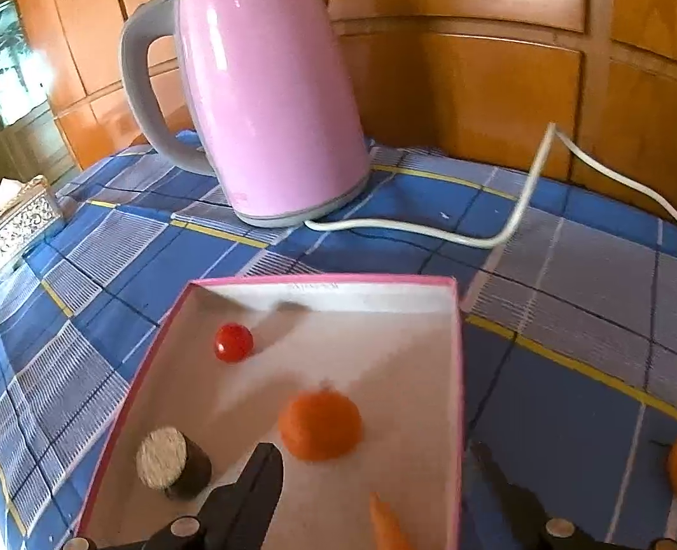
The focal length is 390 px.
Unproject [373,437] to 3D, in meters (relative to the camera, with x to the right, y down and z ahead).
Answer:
(0.017, 0.083, 0.189)

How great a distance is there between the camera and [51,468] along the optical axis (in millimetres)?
207

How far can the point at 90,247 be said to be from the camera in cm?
46.1

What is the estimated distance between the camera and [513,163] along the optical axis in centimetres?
38.7

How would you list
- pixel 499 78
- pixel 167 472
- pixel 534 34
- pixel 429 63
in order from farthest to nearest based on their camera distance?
1. pixel 429 63
2. pixel 499 78
3. pixel 534 34
4. pixel 167 472

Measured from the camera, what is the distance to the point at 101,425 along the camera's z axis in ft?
0.755

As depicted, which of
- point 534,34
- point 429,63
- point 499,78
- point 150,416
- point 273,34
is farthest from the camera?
point 429,63

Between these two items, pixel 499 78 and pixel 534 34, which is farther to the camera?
pixel 499 78

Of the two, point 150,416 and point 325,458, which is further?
point 150,416

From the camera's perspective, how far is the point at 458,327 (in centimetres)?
19.9

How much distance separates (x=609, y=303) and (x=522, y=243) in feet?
0.281

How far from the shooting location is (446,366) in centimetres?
21.1

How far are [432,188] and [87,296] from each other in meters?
0.376

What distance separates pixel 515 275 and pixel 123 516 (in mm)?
307

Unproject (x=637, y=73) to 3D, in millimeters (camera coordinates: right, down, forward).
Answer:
(258, -202, 244)

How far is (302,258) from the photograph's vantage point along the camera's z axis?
316 millimetres

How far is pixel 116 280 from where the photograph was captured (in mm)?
373

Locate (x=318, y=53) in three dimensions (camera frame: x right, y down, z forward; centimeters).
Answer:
(-1.9, -18.0, 28.0)

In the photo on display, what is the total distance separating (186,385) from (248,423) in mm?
58

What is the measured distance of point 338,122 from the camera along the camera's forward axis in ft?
1.046

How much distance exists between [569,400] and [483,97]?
315 mm

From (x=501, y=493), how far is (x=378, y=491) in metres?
0.106

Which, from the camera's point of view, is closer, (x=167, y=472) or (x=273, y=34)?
(x=167, y=472)
